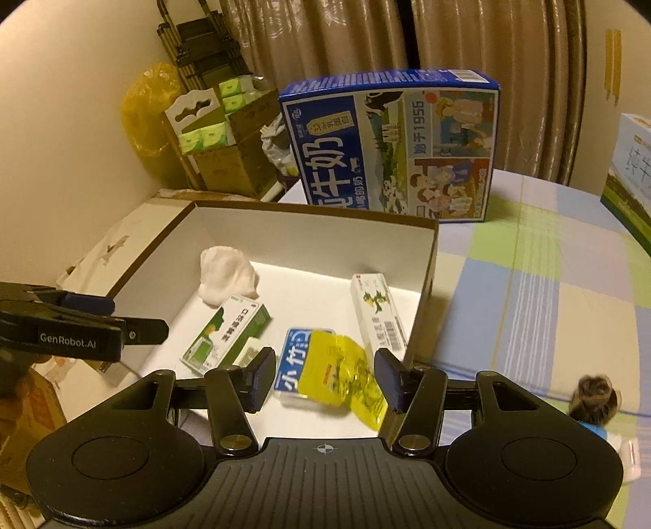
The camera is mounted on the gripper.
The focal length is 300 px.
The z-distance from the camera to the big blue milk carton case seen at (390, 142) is 0.360 m.
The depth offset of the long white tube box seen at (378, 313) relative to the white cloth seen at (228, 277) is -0.090 m.
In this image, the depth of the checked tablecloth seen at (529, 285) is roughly 0.342 m.
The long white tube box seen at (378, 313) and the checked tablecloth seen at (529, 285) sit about 0.220 m from each other.
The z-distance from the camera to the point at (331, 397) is 0.265 m.
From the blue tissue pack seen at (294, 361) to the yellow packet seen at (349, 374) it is 0.059 m.
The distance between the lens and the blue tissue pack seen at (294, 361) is 0.304 m.
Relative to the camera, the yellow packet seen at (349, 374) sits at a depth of 0.284 m.
